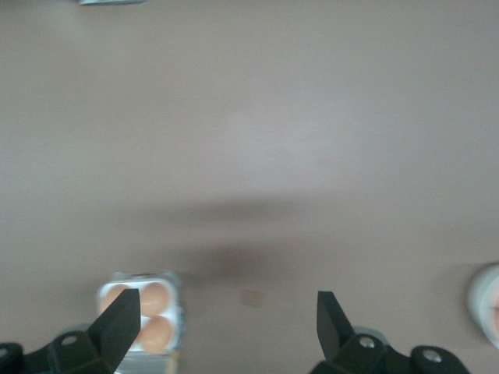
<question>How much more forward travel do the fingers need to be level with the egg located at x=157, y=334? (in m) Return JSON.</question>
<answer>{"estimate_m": 0.194}</answer>
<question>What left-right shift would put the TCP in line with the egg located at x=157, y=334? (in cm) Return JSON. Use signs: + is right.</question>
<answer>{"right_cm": -10.5}</answer>
